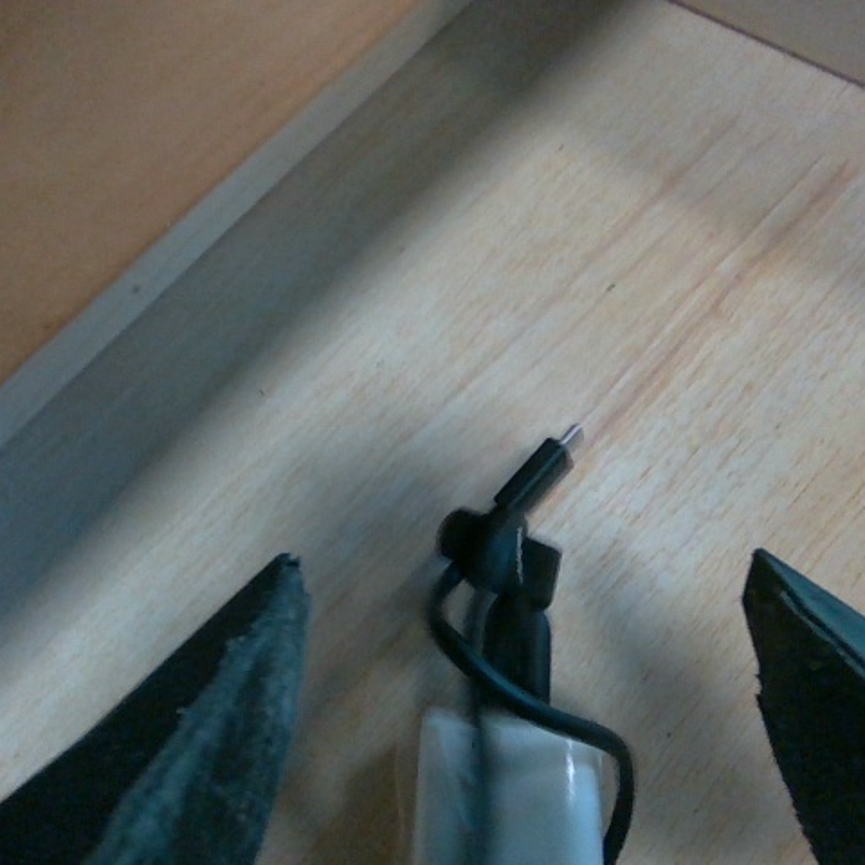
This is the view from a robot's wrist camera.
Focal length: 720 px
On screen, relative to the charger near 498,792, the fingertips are higher.
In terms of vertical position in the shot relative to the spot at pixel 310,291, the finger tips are further down.
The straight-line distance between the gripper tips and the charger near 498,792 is 2.0 in.
